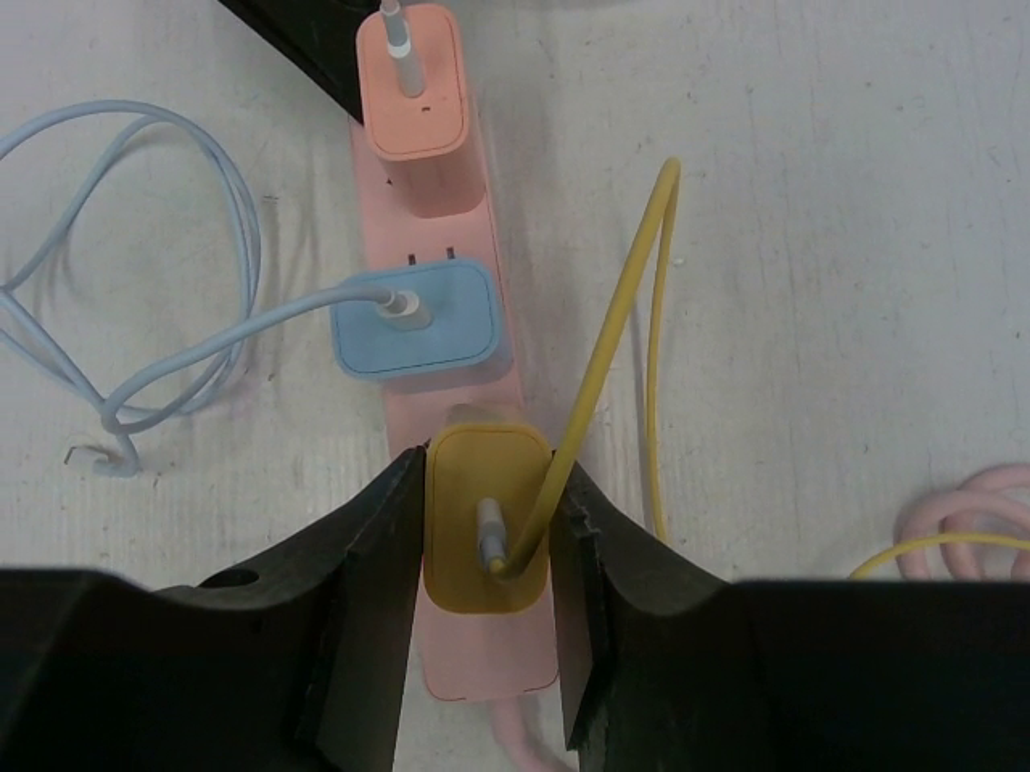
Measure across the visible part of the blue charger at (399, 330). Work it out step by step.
Actual size ≈ 4.3 cm
Opposite edges: (333, 341), (502, 315)
Size in pixels = √((502 - 333)² + (341 - 315)²) = 171 px
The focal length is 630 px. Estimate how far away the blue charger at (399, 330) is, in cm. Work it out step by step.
Distance = focal length × actual size / size in pixels = 630 × 4.3 / 171 = 15.8 cm
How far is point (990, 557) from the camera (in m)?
0.209
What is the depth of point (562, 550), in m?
0.112
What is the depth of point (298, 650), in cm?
6.2
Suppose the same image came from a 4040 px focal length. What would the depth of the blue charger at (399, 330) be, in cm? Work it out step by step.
Distance = focal length × actual size / size in pixels = 4040 × 4.3 / 171 = 101.6 cm
